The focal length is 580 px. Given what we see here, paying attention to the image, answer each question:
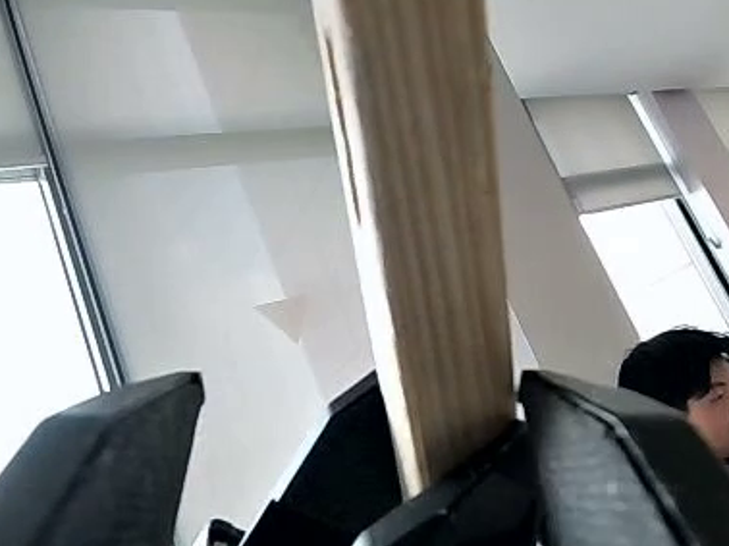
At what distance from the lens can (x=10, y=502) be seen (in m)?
0.06

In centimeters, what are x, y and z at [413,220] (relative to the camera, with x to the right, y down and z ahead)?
(0.7, -0.7, 8.8)

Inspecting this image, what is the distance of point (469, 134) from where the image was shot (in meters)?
0.09

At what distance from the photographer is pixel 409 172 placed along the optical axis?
0.09 metres

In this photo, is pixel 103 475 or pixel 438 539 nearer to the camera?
pixel 103 475

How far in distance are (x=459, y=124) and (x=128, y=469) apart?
63 millimetres

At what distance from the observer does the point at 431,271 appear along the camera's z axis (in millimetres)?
90

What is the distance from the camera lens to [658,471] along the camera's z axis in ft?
0.20

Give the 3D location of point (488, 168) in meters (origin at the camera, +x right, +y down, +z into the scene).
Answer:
(0.018, -0.015, 0.087)

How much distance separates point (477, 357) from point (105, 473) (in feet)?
0.19

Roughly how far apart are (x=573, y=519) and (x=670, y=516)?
0.059 ft

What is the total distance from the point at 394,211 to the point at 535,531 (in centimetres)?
5.7

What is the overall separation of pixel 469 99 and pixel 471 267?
0.02 m

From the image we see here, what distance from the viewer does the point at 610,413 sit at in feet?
0.23

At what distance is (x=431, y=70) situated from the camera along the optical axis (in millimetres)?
83

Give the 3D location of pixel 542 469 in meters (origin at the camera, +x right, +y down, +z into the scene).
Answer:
(0.027, 0.030, 0.086)

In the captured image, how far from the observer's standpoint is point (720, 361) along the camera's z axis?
1069 mm

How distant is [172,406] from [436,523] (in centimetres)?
4.3

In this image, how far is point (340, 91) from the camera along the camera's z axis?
0.277 feet
